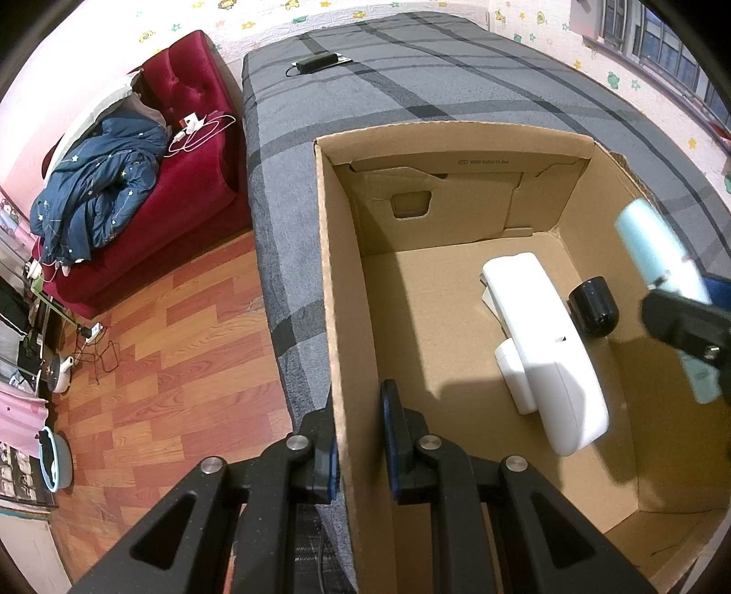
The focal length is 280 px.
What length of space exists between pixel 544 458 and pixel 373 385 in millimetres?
142

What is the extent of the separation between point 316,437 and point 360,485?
20 millimetres

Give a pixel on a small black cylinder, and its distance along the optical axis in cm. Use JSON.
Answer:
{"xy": [593, 308], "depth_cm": 15.9}

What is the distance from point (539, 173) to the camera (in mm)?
163

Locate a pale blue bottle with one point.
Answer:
[658,269]

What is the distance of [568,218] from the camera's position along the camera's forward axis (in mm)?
198

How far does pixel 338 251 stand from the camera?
11.7 centimetres

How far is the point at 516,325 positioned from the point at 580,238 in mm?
135

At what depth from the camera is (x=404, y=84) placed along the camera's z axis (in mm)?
430

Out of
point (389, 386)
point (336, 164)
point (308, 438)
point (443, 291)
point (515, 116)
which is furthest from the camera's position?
point (515, 116)

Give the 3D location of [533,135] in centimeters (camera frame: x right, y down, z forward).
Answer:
(11.7, -12.1, 13.3)

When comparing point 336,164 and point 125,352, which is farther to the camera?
point 125,352

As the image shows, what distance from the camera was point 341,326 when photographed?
96mm

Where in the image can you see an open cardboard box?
[347,292]

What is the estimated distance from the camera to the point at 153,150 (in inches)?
30.91

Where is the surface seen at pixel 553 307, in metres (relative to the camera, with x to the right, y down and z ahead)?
(0.121, -0.005, 0.146)

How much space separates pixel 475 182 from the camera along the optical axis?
0.17 m

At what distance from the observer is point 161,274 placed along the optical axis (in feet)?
3.50

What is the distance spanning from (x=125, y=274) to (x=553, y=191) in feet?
4.82

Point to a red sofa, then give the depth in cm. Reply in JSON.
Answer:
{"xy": [182, 182], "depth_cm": 76.9}

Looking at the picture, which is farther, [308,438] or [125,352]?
[125,352]
